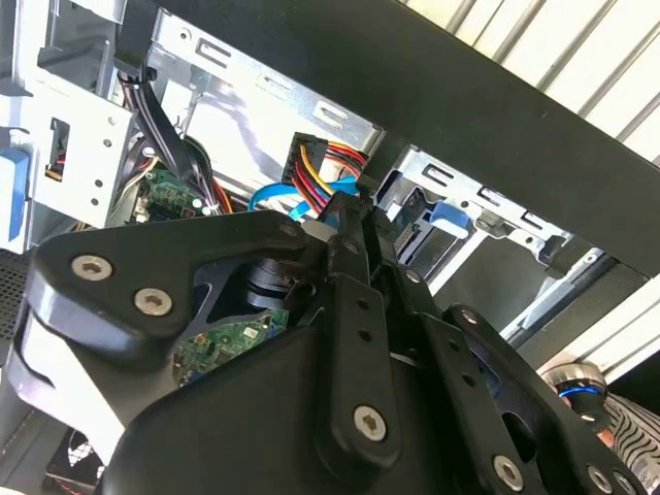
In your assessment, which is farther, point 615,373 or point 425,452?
point 615,373

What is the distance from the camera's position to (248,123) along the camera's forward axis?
0.321 m

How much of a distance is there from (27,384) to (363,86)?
0.121 meters

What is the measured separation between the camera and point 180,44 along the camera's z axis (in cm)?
13.6

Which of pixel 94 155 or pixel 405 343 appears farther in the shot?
pixel 94 155

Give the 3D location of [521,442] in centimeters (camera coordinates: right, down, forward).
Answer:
(4.6, 4.8, 9.7)

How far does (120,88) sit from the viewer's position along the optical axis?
19.4cm

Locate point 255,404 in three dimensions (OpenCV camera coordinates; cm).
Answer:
(-1.2, 2.7, 6.8)

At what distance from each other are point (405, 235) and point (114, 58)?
5.33 inches

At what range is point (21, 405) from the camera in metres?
0.324

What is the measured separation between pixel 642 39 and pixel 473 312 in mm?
285

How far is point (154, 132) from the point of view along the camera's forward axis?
0.650 feet

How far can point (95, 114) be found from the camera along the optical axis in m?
0.157

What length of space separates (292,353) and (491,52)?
0.287 m

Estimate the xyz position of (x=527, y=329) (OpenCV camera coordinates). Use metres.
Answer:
(0.096, 0.041, 0.196)

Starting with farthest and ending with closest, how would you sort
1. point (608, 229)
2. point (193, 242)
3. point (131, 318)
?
1. point (608, 229)
2. point (193, 242)
3. point (131, 318)

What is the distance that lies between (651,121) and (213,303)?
35.8 centimetres

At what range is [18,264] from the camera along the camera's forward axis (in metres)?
0.314

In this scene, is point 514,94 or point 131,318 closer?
point 131,318

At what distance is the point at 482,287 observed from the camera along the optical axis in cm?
26.2

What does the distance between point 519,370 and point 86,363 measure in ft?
0.326

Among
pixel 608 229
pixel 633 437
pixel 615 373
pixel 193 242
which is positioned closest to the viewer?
pixel 193 242

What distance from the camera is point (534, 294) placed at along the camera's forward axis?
19.3cm
